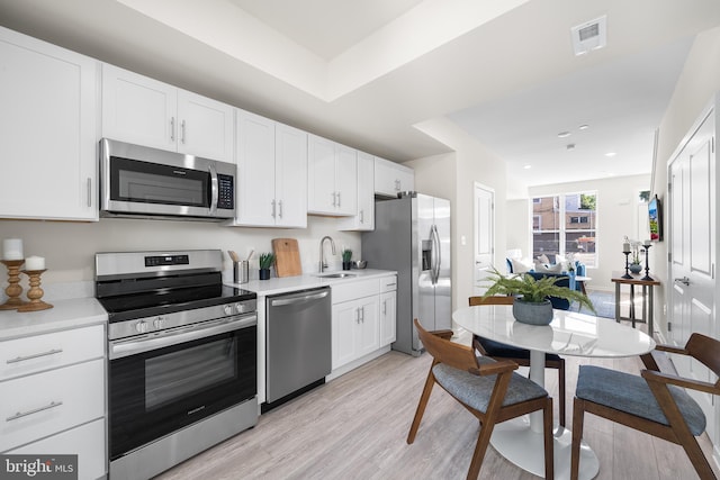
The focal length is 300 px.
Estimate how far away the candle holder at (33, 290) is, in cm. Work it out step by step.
Opposite edges: (34, 270), (34, 311)
Real span: about 22.5 cm
Span in pixels = 311 - 270 = 41 px
Distance from the camera = focal length * real span / span in pixels = 300 * 22.5 / 41 = 164.6 cm
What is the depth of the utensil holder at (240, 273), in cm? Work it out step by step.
Opposite edges: (241, 260), (241, 284)
Real span: about 20.3 cm
Span in pixels = 284 - 260 = 24 px
Distance from the camera = focal length * real span / span in pixels = 300 * 20.3 / 24 = 253.8 cm
